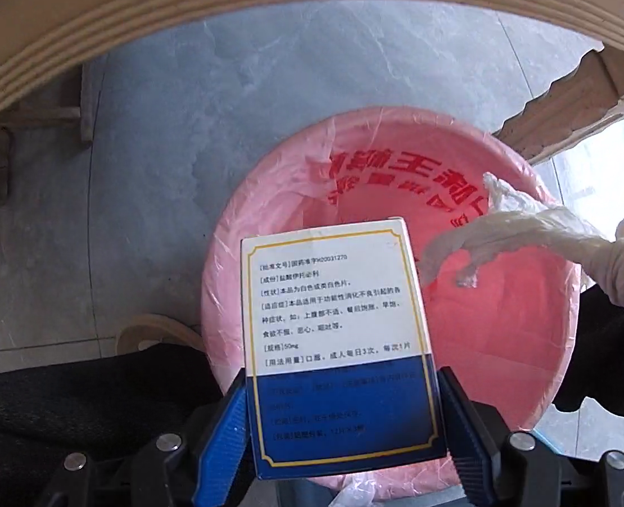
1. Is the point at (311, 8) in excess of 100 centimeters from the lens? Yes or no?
No.
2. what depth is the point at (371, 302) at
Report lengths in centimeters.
I'd estimate 11 centimeters.
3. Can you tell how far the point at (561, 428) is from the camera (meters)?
The camera is 0.45 meters from the point at (561, 428).
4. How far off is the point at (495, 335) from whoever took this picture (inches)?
Roughly 11 inches.
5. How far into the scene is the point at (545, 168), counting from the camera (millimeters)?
Roughly 493 millimeters.
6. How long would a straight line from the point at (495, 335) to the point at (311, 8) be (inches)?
The distance is about 24 inches.
